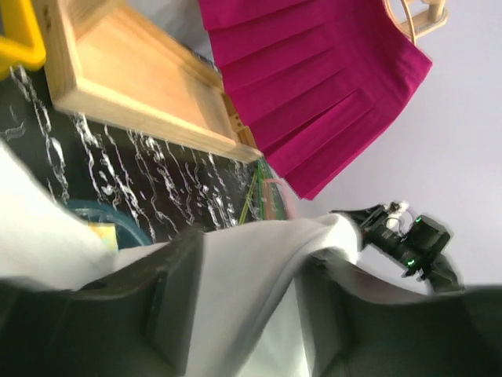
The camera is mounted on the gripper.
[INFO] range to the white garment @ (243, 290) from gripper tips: 0.03 m
